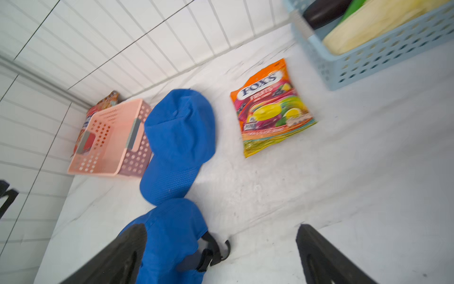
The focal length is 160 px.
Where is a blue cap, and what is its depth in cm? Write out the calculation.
Location: (180, 120)
Edges: (150, 145), (215, 150)
Apparent size = sqrt((215 - 150)**2 + (150 - 145)**2) = 65 px
Real size ~ 14.2 cm
Depth = focal length * real size / apparent size = 160 * 14.2 / 65 = 35.0 cm
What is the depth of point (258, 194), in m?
0.29
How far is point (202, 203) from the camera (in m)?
0.34
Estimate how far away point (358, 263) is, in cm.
19.7
